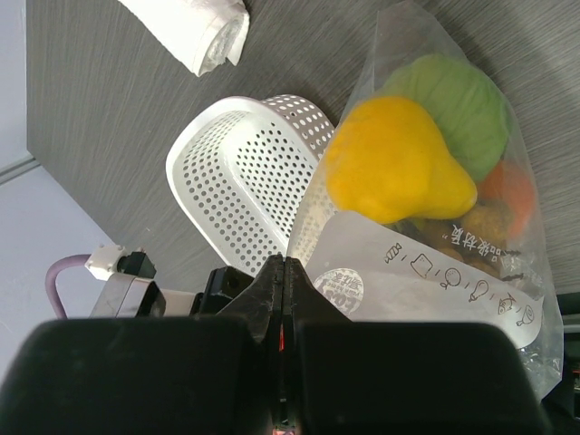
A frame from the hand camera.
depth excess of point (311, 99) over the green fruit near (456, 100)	6 inches
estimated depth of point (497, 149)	9 inches
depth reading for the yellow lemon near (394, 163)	8 inches
